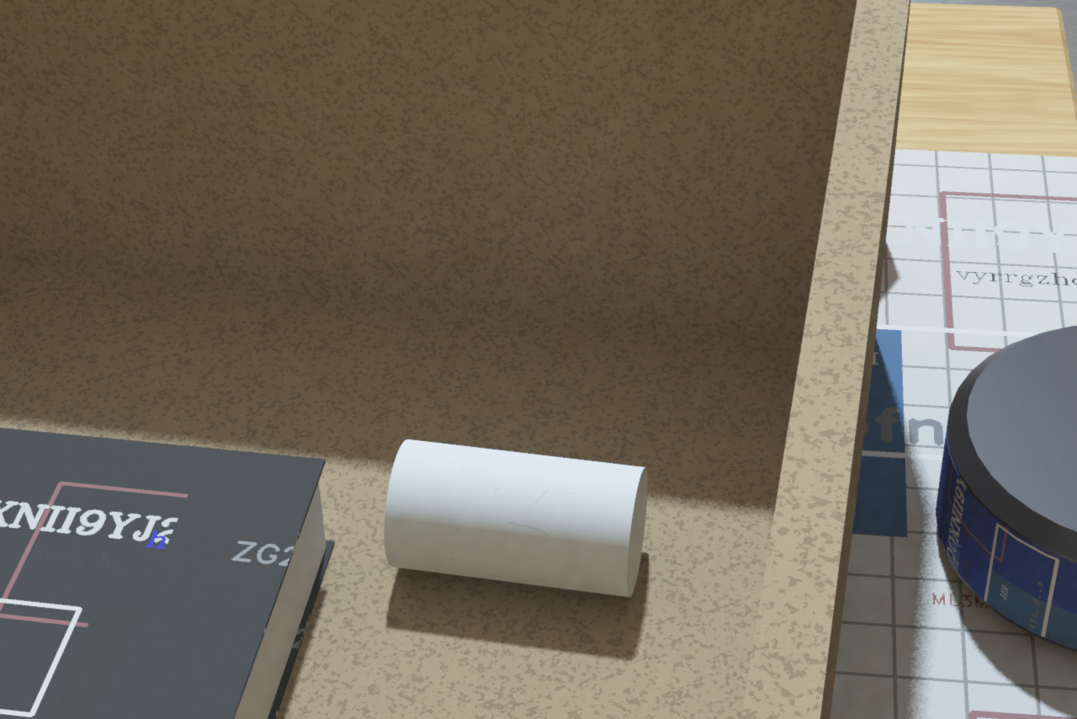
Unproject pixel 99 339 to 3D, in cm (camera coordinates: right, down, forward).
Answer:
(-11.6, -0.5, 56.4)

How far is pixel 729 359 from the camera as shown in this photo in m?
0.55

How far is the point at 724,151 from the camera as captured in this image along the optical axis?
1.713ft

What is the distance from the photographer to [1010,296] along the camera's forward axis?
1.887 ft

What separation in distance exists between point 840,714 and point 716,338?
12.8 cm

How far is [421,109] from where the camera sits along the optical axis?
1.745ft

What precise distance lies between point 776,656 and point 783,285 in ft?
0.78

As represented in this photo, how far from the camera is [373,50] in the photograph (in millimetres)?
523

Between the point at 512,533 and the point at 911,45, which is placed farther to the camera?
the point at 911,45

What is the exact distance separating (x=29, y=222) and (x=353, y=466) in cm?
12.7

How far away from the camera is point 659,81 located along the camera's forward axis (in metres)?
0.51

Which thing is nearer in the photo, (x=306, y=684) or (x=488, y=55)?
(x=306, y=684)

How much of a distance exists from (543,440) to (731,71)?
0.10 meters

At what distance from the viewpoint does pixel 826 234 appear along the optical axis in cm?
39.7

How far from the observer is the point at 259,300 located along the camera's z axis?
0.57 m

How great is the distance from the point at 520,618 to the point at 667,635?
0.03m

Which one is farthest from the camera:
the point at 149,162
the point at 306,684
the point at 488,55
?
the point at 149,162

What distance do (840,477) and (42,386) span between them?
27.0cm

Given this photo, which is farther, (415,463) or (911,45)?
(911,45)

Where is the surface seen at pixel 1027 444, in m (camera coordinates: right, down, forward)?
(0.110, 0.019, 0.477)

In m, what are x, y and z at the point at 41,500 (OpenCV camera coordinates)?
(-0.111, 0.032, 0.477)

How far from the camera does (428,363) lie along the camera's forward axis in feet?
1.82

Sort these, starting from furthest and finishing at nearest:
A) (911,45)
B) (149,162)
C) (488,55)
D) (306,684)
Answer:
(911,45) → (149,162) → (488,55) → (306,684)
